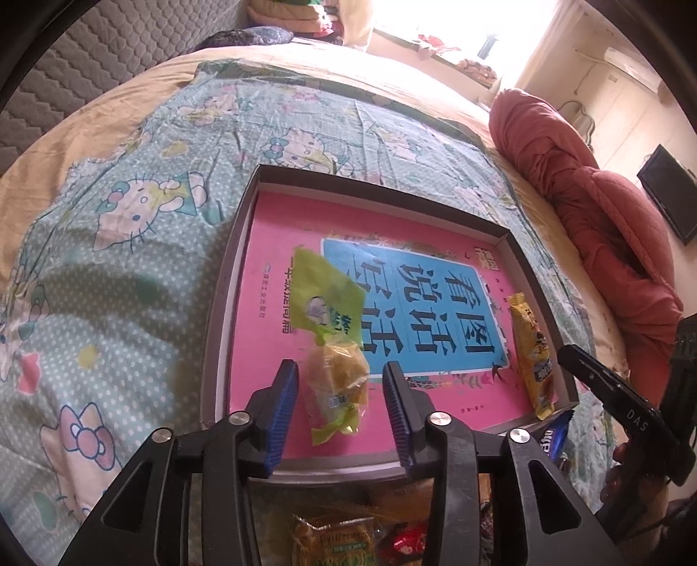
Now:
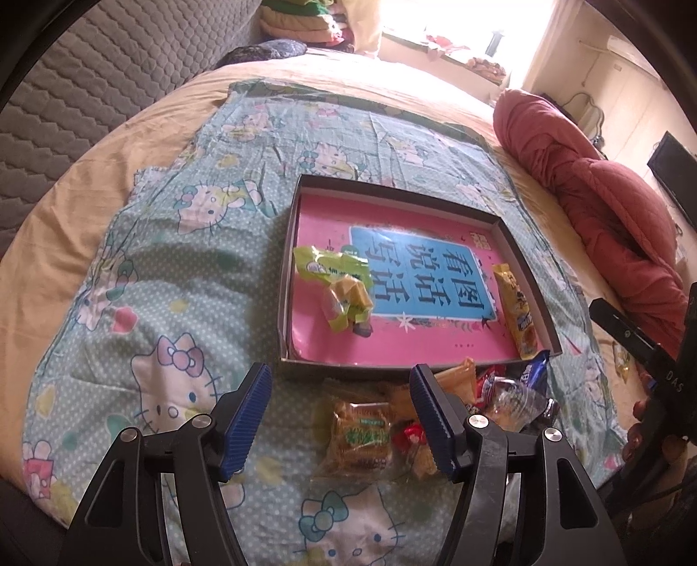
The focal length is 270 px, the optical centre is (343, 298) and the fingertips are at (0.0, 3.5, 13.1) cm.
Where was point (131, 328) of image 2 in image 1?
[34, 388]
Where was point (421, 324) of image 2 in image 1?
[418, 386]
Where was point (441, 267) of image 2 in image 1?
[443, 297]
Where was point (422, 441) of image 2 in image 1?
[417, 552]
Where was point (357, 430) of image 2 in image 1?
[329, 562]
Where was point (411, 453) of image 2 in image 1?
out of view
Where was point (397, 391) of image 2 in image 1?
[388, 495]
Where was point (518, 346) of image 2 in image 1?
[533, 400]
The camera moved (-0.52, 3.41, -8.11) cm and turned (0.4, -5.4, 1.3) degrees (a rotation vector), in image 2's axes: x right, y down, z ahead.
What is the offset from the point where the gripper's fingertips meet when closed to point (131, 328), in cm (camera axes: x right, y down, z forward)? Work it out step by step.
In image 1: (34, 388)
Lens distortion: too large to triangulate
Depth by eye ≈ 16.6 cm
Right of the camera ≈ -16.9 cm
Down from the camera ≈ 2.4 cm
Offset = (right, down, depth) − fingertips = (-16.9, 2.4, 16.6) − (0.0, 3.5, 13.1) = (-16.9, -1.1, 3.5) cm
Would closing now pinch that exact spot? no
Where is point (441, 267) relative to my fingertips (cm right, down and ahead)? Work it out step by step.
In image 1: (443, 297)
Lens distortion: small
Corrected for the turn = (443, 297) rotated by (-0.4, 5.4, -1.3) degrees = (473, 296)
Shift in x = 473 − 441 = 32 px
Pixels from centre = 473 − 343 = 130 px
Depth = (focal length × move right − pixels from centre × move ahead) ÷ shift = (270 × (-0.52) − 130 × (-8.11)) ÷ 32 = (-140.4 − (-1054.3)) ÷ 32 = 913.9 ÷ 32 = 28.6 cm
Right of the camera ≈ 11.0 cm
Down from the camera ≈ -3.4 cm
Offset = (right, down, depth) − fingertips = (11.0, -3.4, 28.6) − (0.0, 3.5, 13.1) = (11.0, -6.9, 15.5) cm
Would closing now pinch that exact spot? no
